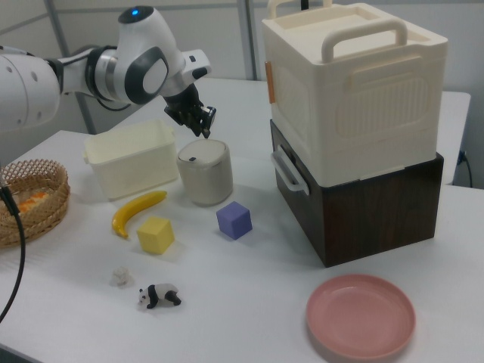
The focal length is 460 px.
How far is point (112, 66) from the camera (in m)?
0.836
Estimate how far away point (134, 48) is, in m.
0.833
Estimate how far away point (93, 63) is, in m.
0.858
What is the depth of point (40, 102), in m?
0.658
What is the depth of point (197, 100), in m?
1.018
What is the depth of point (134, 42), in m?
0.834
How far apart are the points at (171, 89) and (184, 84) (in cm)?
3.1
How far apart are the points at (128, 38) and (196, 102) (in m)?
0.226
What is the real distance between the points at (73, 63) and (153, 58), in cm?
15.0
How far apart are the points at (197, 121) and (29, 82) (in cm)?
46.4
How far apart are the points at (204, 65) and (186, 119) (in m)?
0.165
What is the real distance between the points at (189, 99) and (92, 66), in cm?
21.9
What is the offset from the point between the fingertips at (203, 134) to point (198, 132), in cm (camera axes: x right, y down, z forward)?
-1.1, -0.6, 0.1
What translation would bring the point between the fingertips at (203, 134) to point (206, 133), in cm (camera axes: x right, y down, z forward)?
1.1, -0.1, -2.6
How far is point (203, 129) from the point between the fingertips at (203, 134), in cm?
4.6
